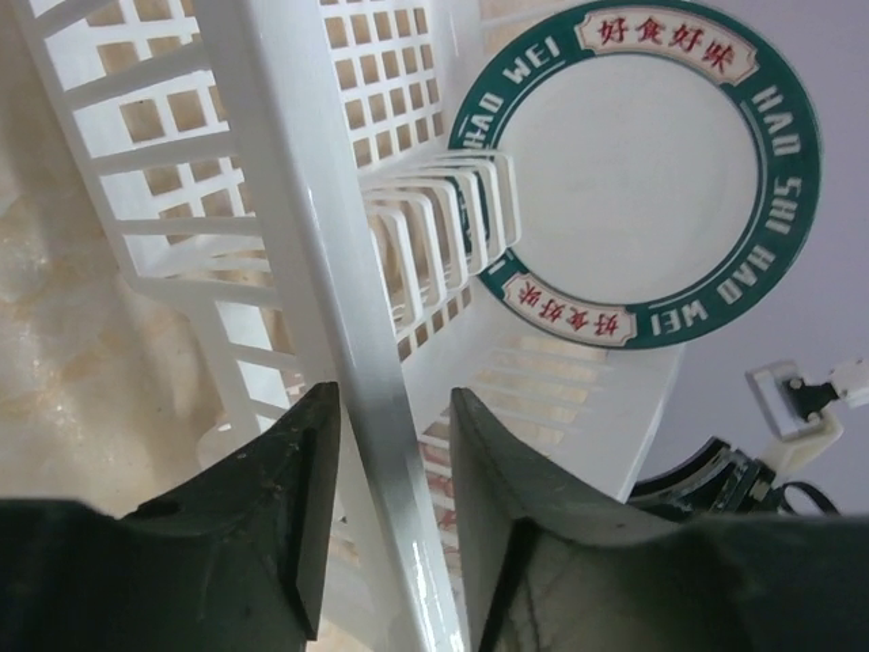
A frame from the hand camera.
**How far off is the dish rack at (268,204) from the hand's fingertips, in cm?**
Approx. 6.1 centimeters.

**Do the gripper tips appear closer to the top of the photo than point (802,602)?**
Yes.

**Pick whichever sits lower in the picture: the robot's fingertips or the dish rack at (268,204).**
The robot's fingertips.

